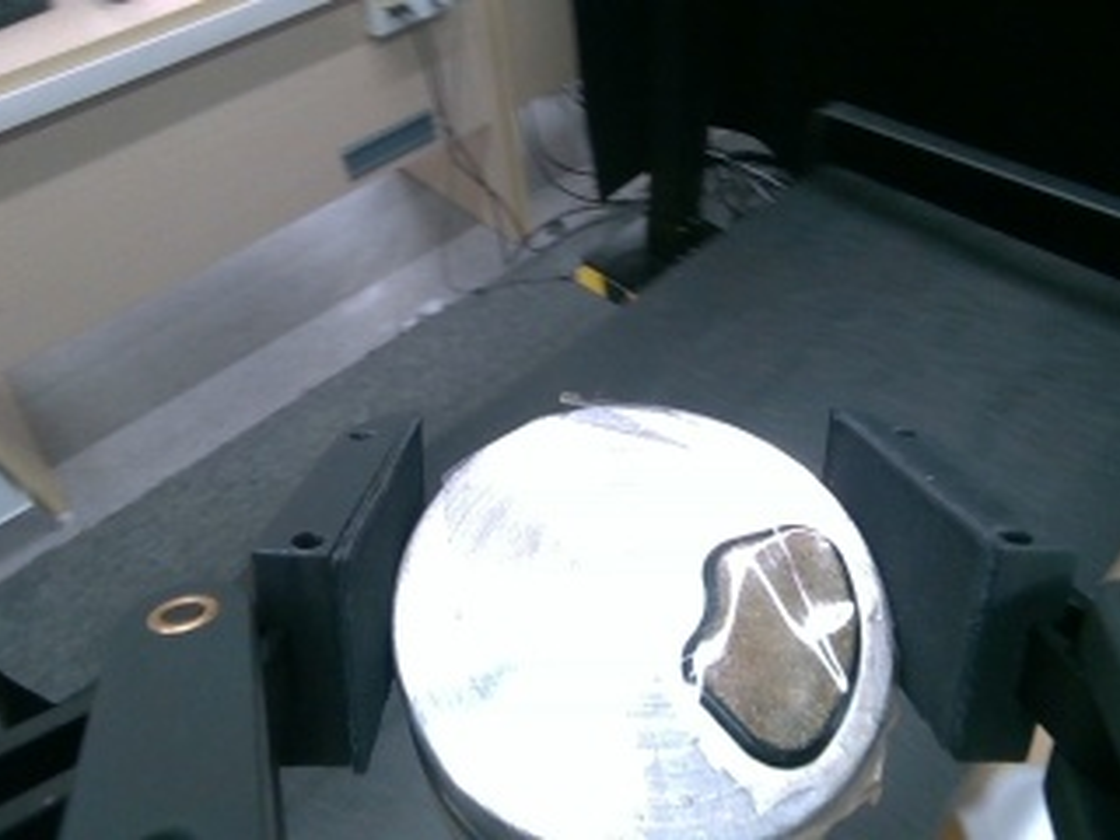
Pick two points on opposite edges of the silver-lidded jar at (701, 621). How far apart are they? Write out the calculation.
Physical size ≈ 5.1 cm
Opposite edges: (397, 621), (887, 621)
Size in pixels = 887 - 397 = 490 px
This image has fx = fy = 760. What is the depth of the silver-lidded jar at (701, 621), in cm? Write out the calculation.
Depth = focal length * physical size / size in pixels = 760 * 5.1 / 490 = 7.9 cm
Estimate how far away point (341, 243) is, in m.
2.08
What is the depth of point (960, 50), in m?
1.01
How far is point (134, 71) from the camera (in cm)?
124.7
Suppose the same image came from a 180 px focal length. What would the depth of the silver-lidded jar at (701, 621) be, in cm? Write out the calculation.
Depth = focal length * physical size / size in pixels = 180 * 5.1 / 490 = 1.9 cm
